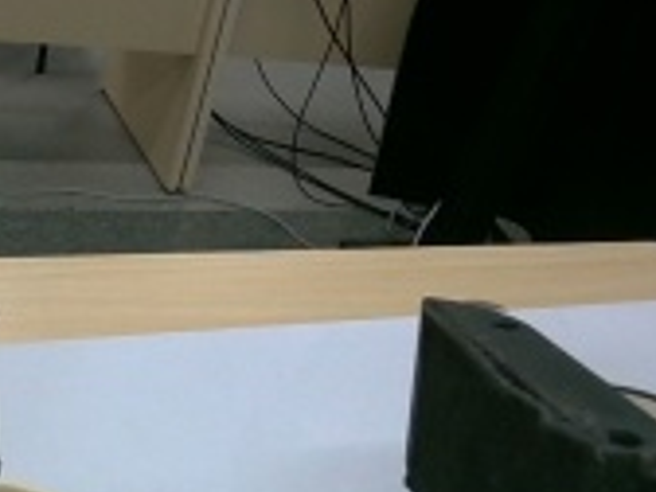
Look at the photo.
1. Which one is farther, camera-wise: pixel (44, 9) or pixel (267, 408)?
I'd go with pixel (44, 9).
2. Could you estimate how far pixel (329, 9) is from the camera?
The depth is 182.4 cm.
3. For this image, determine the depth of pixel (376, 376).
Estimated at 44.1 cm.
